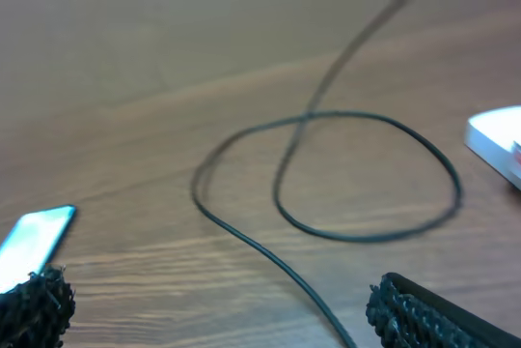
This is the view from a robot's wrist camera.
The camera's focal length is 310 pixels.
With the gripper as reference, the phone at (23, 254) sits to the left.
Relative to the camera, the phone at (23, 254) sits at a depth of 32.7 cm.
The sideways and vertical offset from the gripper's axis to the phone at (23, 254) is 21.6 cm left and 14.3 cm down.
